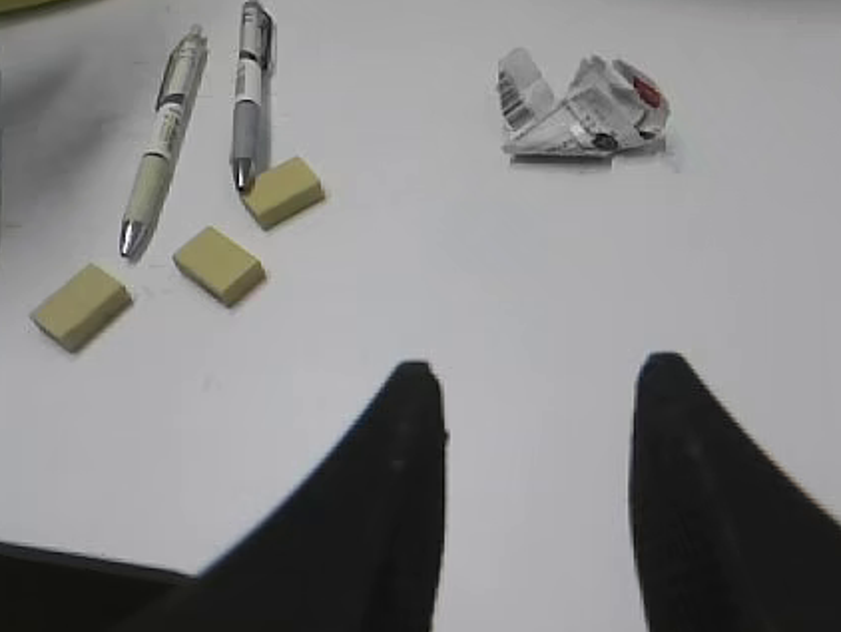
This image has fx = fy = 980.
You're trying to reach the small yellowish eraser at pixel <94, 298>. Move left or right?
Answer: The answer is left.
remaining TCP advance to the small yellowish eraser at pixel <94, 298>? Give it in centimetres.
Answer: Approx. 24.6 centimetres.
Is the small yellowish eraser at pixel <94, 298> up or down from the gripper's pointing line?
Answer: The gripper should go down.
